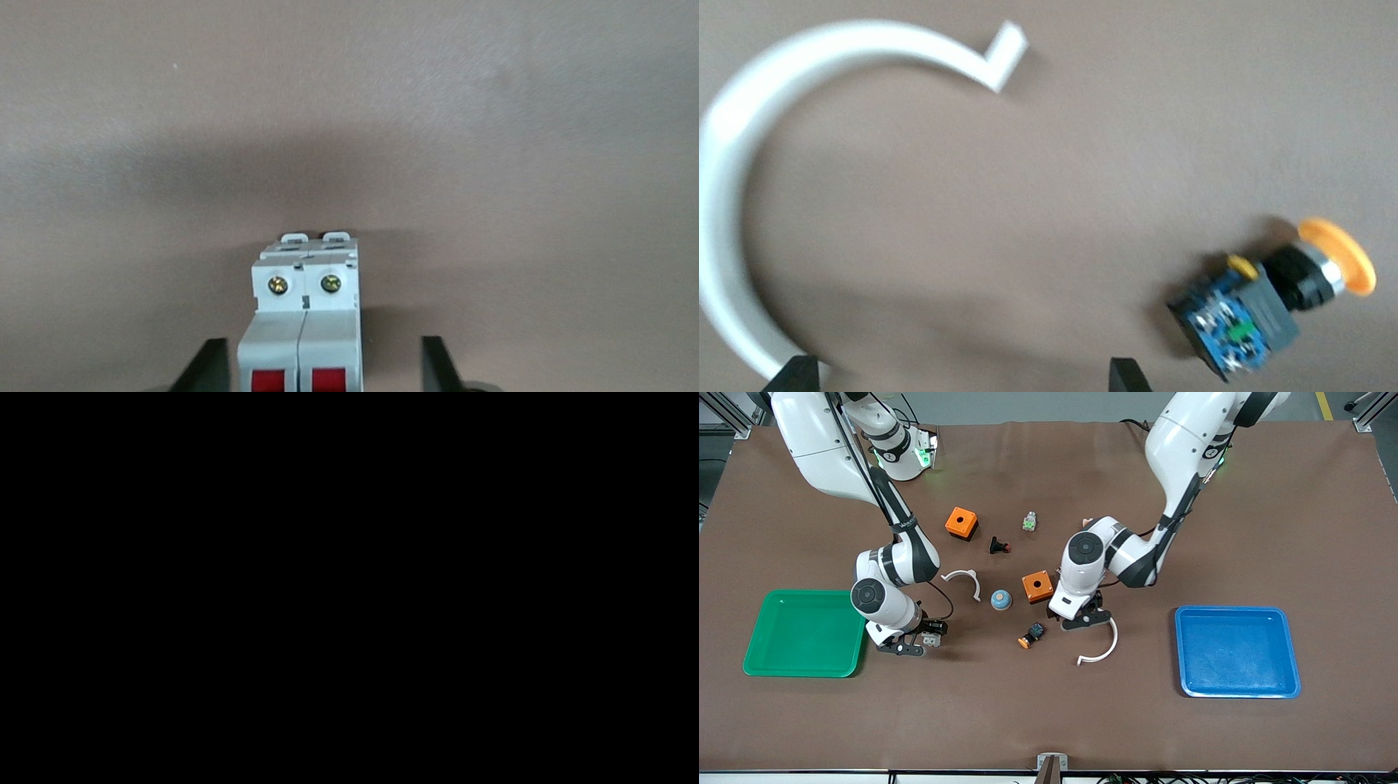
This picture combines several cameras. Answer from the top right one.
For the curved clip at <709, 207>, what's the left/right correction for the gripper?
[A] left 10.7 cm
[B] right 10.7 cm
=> A
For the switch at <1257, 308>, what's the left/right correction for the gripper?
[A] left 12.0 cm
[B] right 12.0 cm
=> B
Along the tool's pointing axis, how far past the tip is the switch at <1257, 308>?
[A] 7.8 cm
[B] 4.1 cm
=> B
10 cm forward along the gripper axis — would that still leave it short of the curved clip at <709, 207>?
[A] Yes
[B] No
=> B
